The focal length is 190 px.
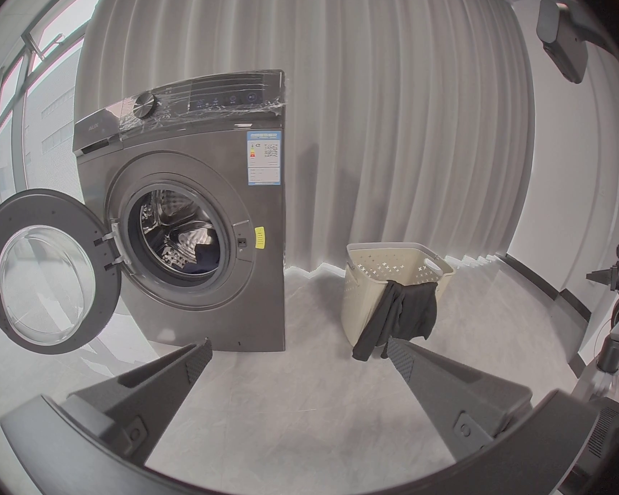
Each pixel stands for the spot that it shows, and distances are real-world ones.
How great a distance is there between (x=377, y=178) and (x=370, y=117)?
1.077ft

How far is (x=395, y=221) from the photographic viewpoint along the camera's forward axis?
1079 millimetres

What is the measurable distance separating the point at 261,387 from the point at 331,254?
84.7 cm

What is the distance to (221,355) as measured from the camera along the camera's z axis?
0.61 m

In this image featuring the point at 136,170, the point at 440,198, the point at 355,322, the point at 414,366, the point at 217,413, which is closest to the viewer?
the point at 414,366

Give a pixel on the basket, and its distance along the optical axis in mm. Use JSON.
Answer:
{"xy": [393, 267], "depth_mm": 813}

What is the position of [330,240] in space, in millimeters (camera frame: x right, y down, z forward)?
(130, -46, 1154)

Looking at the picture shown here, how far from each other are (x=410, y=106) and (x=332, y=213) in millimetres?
748

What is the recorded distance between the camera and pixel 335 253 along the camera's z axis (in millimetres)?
1177

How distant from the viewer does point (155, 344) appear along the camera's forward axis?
576 mm

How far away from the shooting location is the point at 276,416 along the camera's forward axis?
1.449ft

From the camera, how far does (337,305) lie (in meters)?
0.92

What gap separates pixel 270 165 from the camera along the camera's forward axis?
35.8 centimetres

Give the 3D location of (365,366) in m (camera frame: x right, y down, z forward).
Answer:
(0.216, 0.445, 0.620)

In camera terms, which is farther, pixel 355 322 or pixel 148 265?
pixel 355 322

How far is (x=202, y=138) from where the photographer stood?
0.31 metres

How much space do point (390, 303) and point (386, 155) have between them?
0.79 metres

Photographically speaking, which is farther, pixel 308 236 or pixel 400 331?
pixel 308 236
